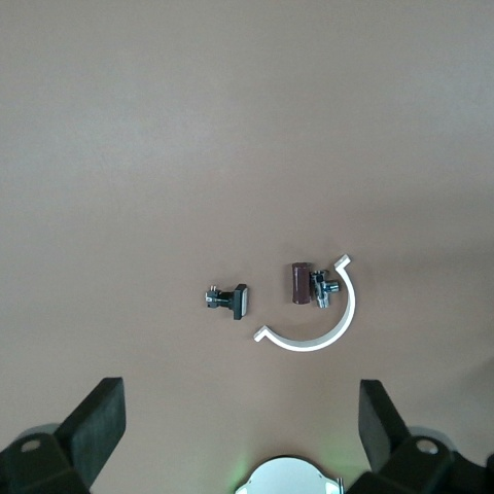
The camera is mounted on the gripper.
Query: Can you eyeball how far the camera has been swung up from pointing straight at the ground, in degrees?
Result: 12°
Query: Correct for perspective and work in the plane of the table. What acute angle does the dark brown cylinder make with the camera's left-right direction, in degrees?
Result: 89°
